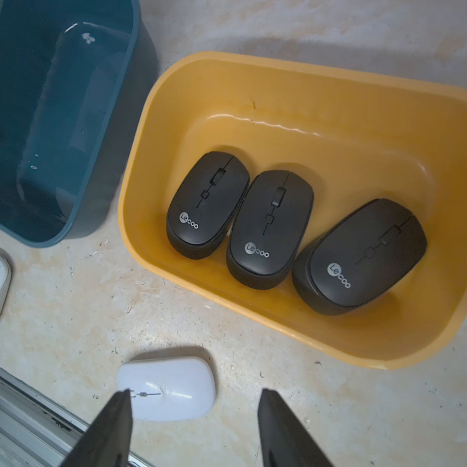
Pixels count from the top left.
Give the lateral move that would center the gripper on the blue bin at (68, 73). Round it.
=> 0.16 metres to the left.
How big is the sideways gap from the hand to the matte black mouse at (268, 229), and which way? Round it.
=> 0.06 metres to the right.
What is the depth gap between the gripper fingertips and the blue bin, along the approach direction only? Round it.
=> ~0.30 metres.
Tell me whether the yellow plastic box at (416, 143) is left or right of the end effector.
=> Right.
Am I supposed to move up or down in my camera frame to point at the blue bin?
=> Up.
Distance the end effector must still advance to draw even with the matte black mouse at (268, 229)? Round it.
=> ~0.14 metres.
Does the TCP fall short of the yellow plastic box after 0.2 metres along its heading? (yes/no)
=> No.
